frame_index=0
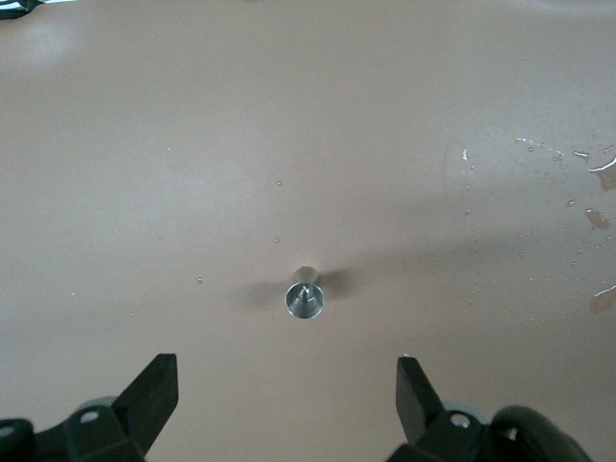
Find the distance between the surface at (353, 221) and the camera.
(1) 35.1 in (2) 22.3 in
2
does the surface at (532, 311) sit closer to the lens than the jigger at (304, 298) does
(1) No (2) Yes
1
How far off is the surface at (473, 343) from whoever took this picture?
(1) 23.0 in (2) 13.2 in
1
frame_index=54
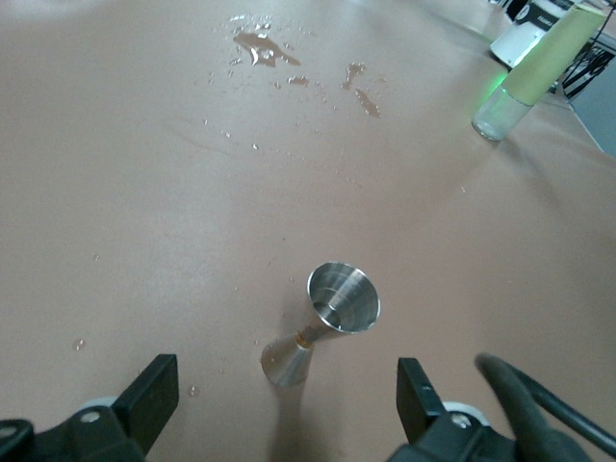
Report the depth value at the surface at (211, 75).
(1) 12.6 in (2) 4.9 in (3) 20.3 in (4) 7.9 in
3
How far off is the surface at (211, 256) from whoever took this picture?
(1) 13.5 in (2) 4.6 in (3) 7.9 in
1
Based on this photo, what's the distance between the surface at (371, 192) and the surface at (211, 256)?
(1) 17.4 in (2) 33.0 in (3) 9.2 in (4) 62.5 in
3
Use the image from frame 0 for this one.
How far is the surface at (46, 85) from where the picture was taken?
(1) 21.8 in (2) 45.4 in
1
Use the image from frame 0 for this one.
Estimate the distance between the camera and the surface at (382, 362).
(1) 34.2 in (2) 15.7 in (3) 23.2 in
3
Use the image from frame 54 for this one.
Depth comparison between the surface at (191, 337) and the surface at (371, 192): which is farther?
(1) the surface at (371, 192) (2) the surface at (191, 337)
1
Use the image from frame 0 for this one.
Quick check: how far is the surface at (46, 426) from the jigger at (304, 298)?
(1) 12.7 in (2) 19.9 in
2
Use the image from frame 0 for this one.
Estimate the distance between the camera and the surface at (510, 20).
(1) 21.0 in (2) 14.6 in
1
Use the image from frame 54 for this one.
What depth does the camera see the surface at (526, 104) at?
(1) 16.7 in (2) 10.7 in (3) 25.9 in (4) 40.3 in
3
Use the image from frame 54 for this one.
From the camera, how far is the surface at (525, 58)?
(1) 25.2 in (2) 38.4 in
1
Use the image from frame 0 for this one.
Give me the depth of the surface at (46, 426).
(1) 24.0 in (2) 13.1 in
1
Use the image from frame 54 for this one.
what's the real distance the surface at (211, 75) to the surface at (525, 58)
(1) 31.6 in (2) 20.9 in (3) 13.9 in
2
